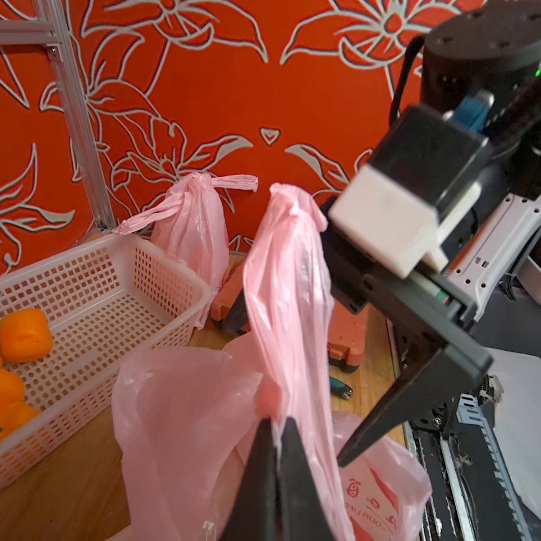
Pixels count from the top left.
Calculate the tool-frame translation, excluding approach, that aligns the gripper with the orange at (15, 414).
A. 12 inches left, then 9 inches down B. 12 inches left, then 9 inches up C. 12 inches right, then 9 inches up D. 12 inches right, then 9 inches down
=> A.
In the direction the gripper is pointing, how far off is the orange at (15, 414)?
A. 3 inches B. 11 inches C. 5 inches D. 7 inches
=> D.
